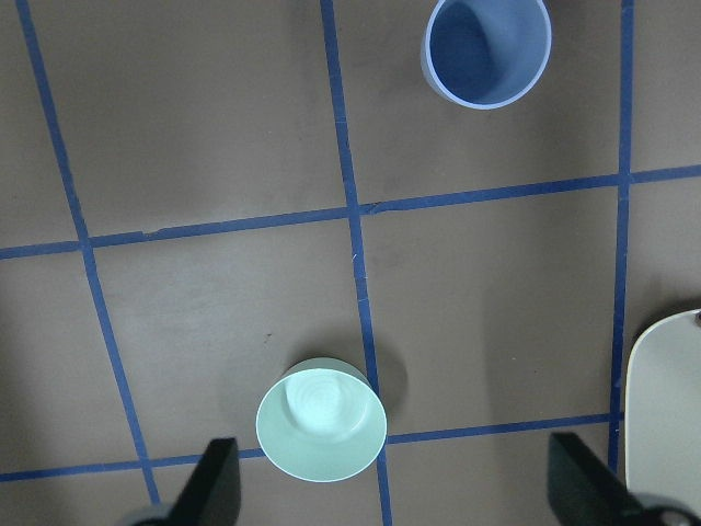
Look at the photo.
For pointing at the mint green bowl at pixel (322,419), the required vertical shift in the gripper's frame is down.
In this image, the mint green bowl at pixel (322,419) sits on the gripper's left.
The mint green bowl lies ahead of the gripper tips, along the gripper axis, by 334 mm.
